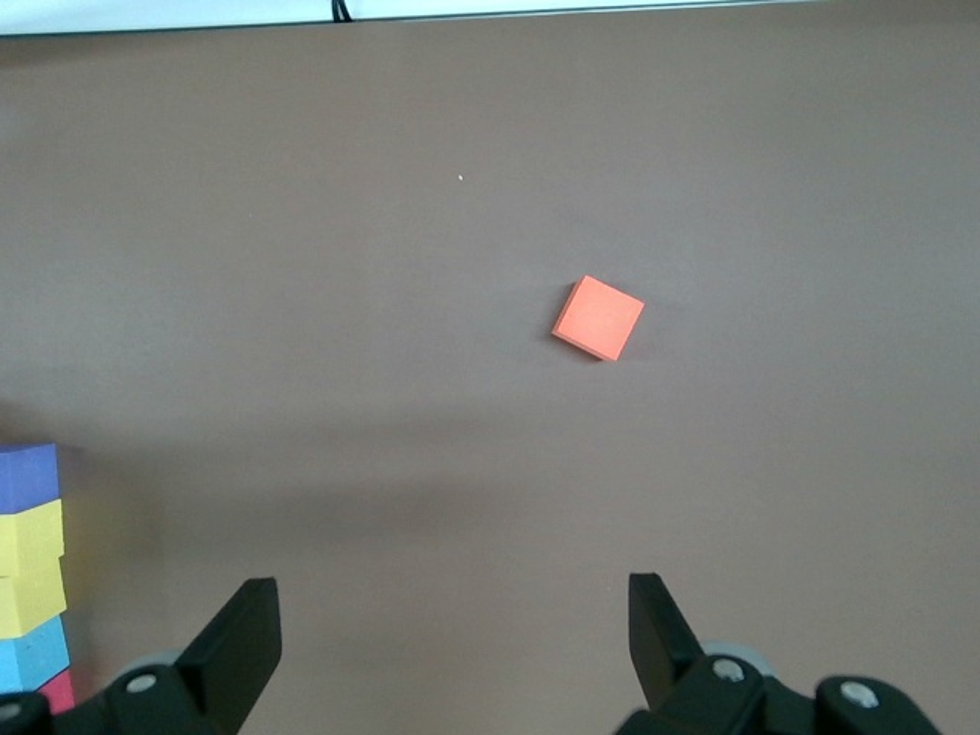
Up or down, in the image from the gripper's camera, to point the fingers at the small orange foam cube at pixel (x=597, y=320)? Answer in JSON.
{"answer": "up"}
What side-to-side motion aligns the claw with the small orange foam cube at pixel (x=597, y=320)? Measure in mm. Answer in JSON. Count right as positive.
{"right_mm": 112}
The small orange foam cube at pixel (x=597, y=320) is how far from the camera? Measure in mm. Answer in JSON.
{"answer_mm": 552}
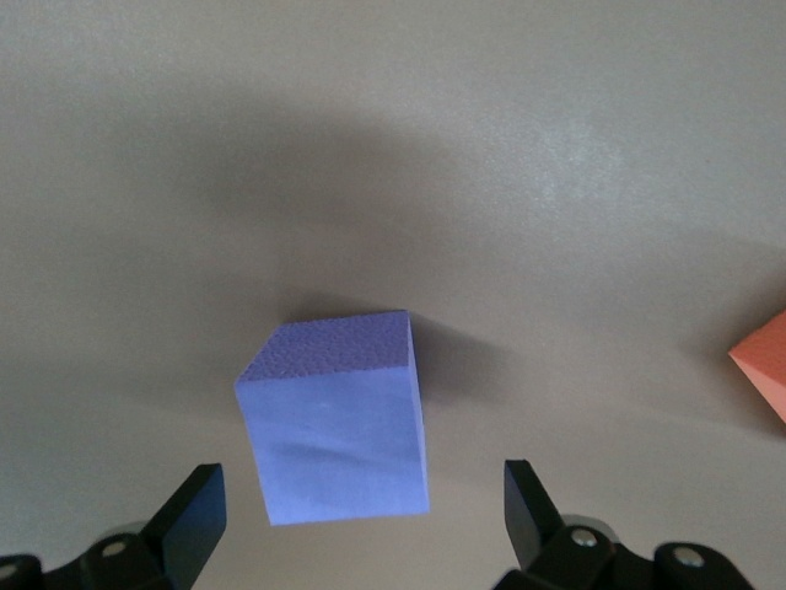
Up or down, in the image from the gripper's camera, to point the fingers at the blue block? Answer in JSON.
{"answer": "up"}
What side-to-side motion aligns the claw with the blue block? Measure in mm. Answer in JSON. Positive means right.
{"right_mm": -12}
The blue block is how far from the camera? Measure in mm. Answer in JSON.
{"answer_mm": 160}
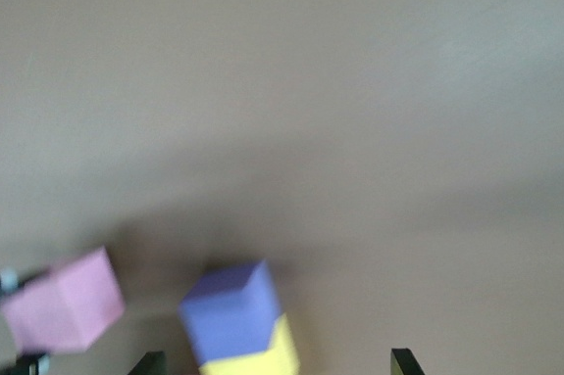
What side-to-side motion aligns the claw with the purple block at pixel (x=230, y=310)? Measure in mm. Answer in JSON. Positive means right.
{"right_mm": -48}
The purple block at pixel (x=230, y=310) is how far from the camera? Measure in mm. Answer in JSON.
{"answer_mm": 311}
